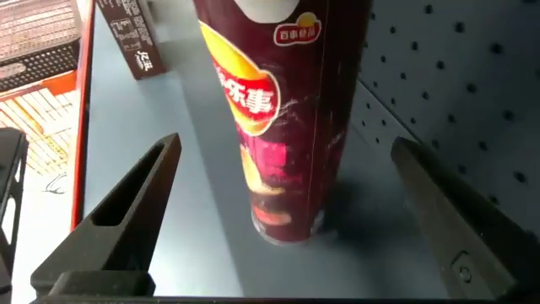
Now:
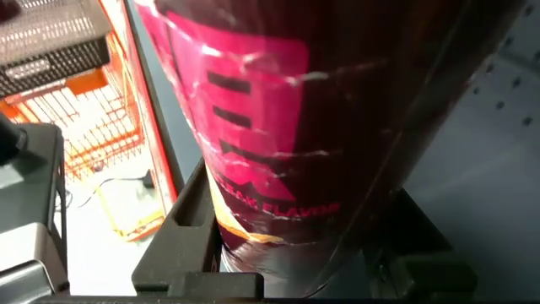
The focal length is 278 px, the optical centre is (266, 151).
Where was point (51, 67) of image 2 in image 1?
[27, 69]
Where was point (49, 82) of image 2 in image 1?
[26, 83]
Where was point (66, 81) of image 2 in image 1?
[43, 83]
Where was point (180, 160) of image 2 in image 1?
[92, 189]
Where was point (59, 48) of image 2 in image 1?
[33, 52]
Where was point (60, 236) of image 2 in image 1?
[9, 238]
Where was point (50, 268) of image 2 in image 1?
out of view
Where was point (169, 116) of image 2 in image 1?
[97, 140]
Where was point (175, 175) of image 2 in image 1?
[83, 203]
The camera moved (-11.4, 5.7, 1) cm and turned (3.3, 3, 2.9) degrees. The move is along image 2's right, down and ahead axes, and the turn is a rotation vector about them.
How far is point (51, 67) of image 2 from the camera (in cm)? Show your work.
Same point in image 1: (27, 69)
Lens distortion: small
Corrected for the turn = (27, 69) rotated by (-3.3, -3, -2.9) degrees = (1, 96)
Disparity in x = 1 - 51 = -50 px
Pixels from centre = 1 - 266 = -265 px
Depth = (focal length · move right - pixels from centre · move ahead) / disparity = (278 · (-11.4) - (-265) · 1) / (-50) = (-3169.2 - (-265)) / (-50) = -2904.2 / (-50) = 58.1 cm
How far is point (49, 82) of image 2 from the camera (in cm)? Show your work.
Same point in image 1: (26, 83)
Lens distortion: small
Corrected for the turn = (26, 83) rotated by (-3.3, -3, -2.9) degrees = (-1, 110)
Disparity in x = -1 - 49 = -50 px
Pixels from centre = -1 - 266 = -267 px
Depth = (focal length · move right - pixels from centre · move ahead) / disparity = (278 · (-11.4) - (-267) · 1) / (-50) = (-3169.2 - (-267)) / (-50) = -2902.2 / (-50) = 58.0 cm
